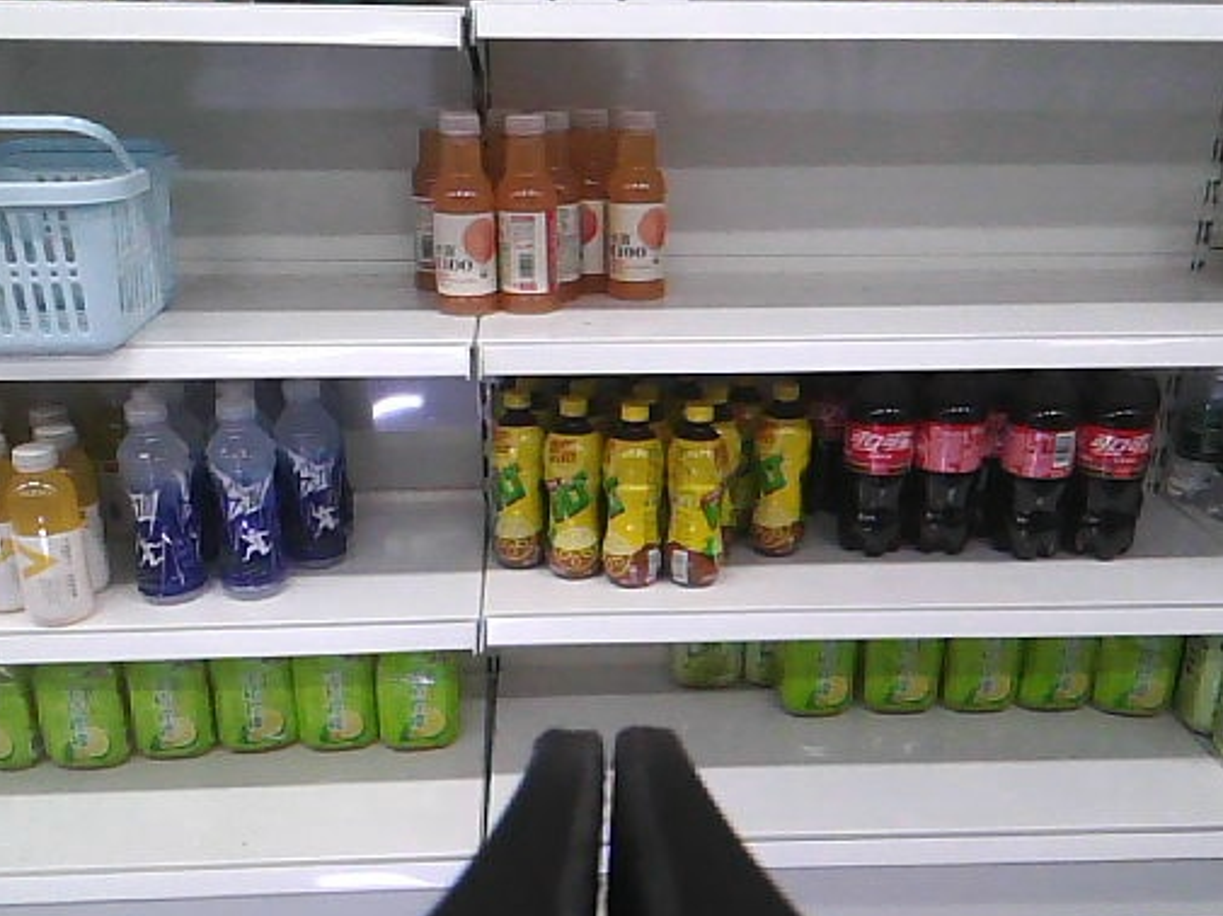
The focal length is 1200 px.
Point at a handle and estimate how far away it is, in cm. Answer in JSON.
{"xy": [64, 124], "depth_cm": 102.0}
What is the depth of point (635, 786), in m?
0.103
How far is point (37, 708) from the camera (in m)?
1.437
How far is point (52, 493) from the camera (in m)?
1.201
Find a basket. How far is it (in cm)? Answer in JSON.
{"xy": [42, 233], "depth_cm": 104.4}
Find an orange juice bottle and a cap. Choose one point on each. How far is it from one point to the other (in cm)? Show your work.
Orange juice bottle: at (635, 221), depth ≈ 129.9 cm
Cap: at (37, 456), depth ≈ 119.0 cm
Difference across the image ≈ 64.5 cm
Depth difference = 129.9 - 119.0 = 10.9 cm
Total distance = sqrt(difference across the image^2 + depth difference^2) = sqrt(64.5^2 + 10.9^2) = 65.4 cm
